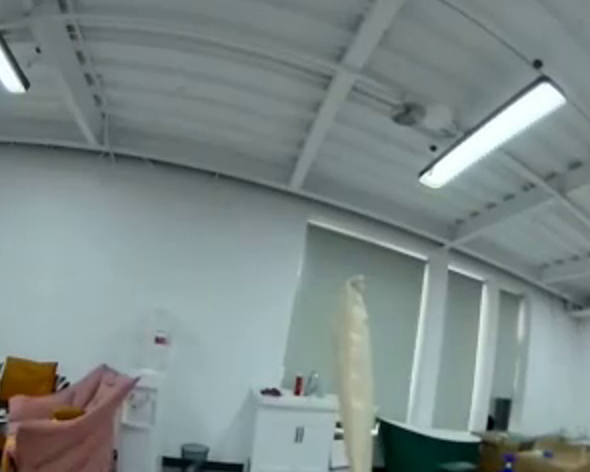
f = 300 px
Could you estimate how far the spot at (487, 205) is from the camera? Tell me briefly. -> Maybe 2.67 metres.
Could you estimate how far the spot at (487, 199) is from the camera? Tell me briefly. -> Maybe 2.59 metres.
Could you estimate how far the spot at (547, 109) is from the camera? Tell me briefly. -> Maybe 1.26 metres.
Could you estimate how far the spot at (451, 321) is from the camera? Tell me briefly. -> Maybe 3.15 metres.
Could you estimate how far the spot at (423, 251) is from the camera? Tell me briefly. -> Maybe 3.33 metres.
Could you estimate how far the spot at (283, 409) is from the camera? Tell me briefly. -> Maybe 1.92 metres.
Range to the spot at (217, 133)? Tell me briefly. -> About 2.67 metres.
